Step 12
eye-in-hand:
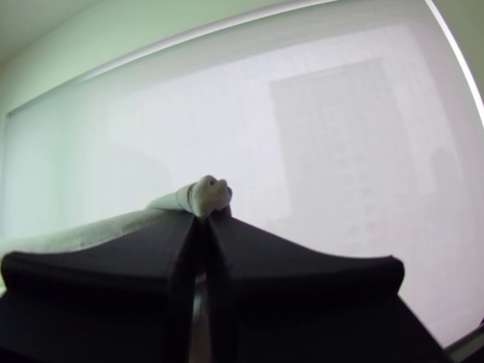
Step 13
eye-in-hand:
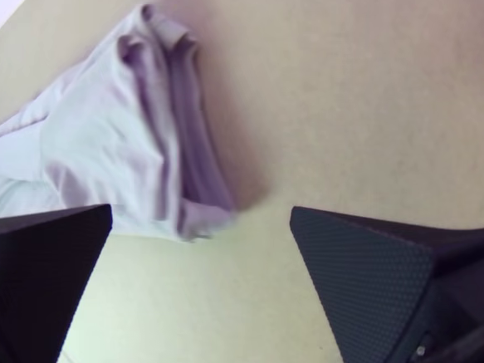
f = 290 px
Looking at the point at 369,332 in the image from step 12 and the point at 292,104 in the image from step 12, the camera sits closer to the point at 369,332 in the image from step 12.
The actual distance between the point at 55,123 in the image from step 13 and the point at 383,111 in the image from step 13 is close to 27 cm.
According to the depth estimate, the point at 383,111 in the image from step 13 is 17 cm from the camera.
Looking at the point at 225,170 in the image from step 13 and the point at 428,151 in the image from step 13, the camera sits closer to the point at 428,151 in the image from step 13.
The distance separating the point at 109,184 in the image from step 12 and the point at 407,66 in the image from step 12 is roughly 94 cm.
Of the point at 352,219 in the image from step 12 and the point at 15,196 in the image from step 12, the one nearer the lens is the point at 352,219 in the image from step 12.
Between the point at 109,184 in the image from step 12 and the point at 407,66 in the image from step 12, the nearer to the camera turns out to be the point at 407,66 in the image from step 12.
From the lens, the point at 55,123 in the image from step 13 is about 22 cm away.
